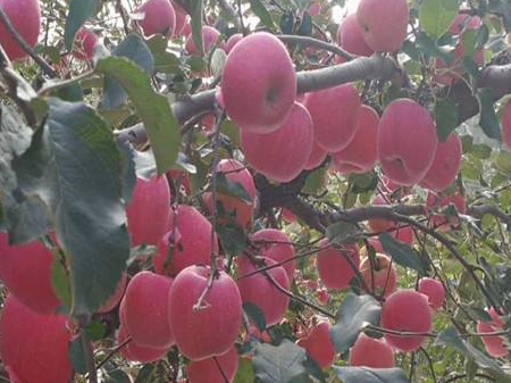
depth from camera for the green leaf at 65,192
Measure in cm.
53.2
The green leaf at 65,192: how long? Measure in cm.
9.7
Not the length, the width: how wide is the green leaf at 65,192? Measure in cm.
5.7
